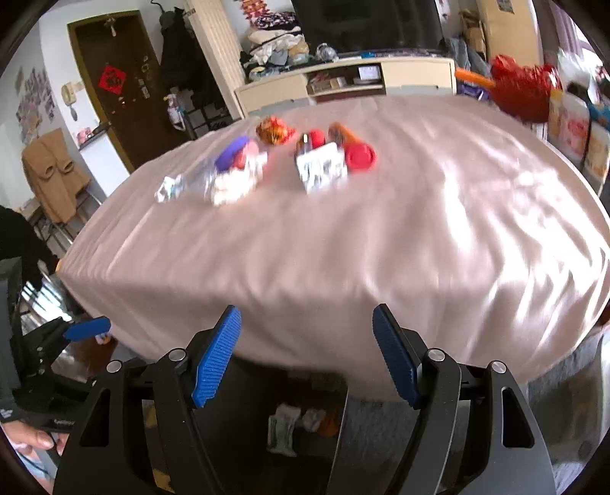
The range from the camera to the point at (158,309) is 217 millimeters.
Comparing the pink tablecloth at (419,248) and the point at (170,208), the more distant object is the point at (170,208).
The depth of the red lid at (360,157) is 210 millimeters.
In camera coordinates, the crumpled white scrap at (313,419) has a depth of 351 millimeters.
